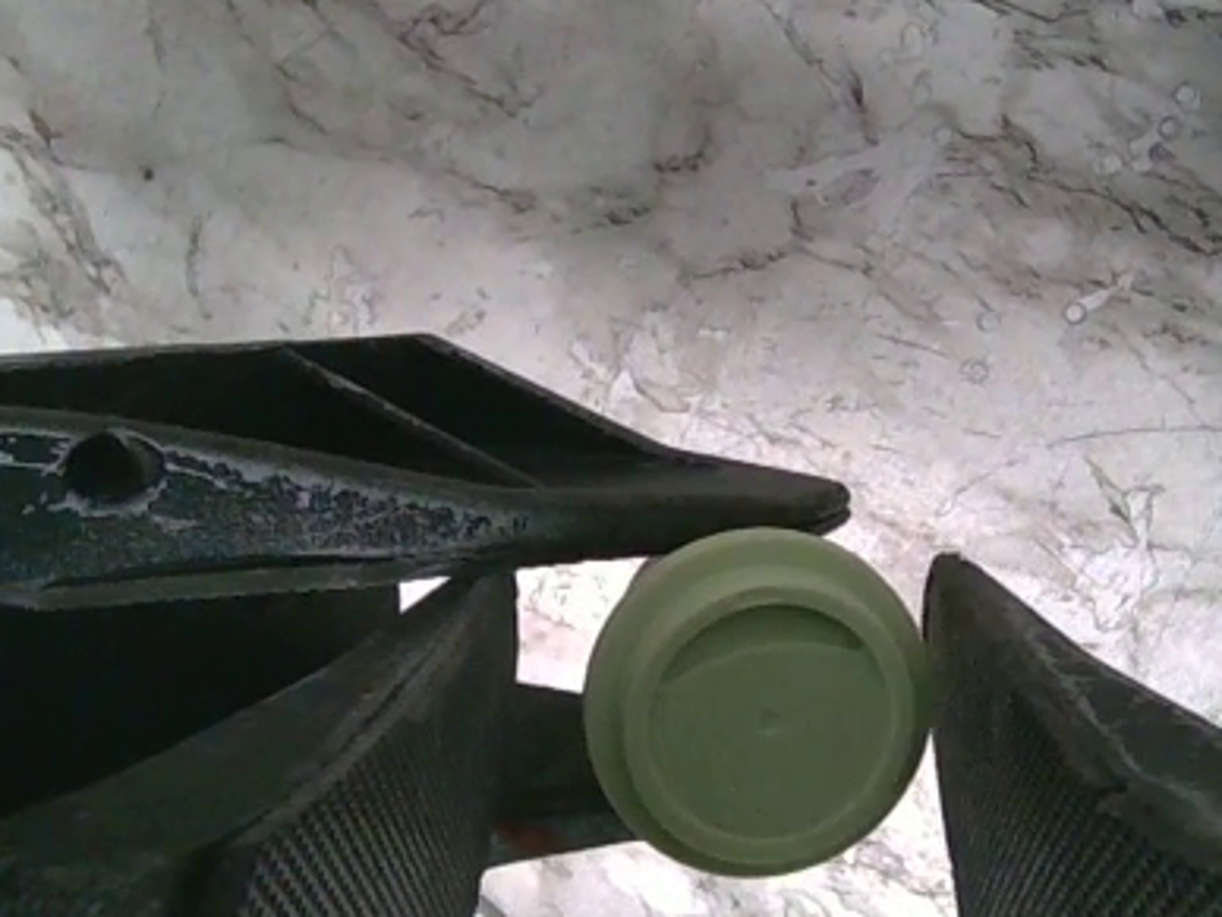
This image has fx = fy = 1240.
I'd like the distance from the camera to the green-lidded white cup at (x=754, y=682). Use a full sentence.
The green-lidded white cup at (x=754, y=682) is at a depth of 12.3cm.
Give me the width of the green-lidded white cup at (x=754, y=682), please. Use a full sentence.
The true width of the green-lidded white cup at (x=754, y=682) is 3.6cm.
